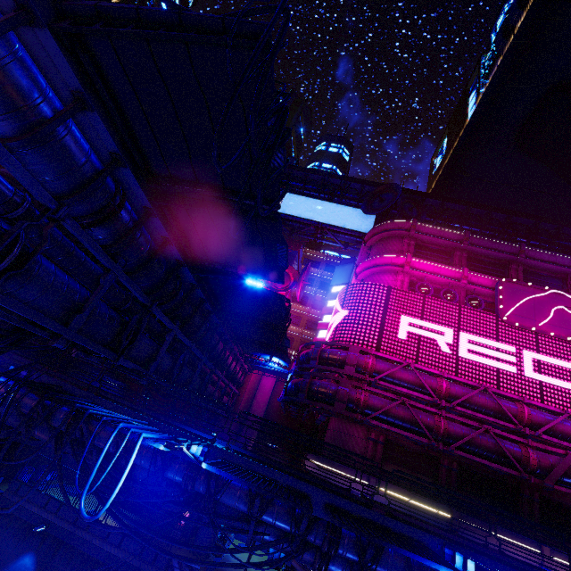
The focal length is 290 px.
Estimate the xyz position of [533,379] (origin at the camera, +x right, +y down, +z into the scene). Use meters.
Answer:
(17.99, 6.82, 20.67)

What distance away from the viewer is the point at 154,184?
8391mm

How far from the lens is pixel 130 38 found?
5.54 meters

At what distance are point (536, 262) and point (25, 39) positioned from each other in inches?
1418

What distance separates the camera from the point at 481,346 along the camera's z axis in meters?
22.0

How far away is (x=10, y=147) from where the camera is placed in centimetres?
574

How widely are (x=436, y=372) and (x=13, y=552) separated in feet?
97.9

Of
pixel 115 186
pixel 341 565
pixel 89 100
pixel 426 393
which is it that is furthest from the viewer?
pixel 426 393

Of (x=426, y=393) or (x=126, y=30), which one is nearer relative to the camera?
(x=126, y=30)

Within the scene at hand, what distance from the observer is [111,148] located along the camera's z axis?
753 cm

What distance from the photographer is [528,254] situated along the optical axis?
89.2 feet

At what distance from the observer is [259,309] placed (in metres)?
15.2

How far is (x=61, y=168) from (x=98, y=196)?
3.63ft

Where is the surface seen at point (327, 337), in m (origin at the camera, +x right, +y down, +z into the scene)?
(3.77, 4.64, 25.41)

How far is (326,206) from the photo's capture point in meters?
39.6

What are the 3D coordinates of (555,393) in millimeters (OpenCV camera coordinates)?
(19054, 7653, 20156)

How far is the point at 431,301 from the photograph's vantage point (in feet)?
78.6

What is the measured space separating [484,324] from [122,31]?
88.6ft

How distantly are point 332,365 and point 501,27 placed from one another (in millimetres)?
93933

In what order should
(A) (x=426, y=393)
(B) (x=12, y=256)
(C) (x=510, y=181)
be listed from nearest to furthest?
1. (B) (x=12, y=256)
2. (A) (x=426, y=393)
3. (C) (x=510, y=181)

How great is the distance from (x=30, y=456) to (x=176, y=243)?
24.5ft

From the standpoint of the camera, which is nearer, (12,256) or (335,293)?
(12,256)
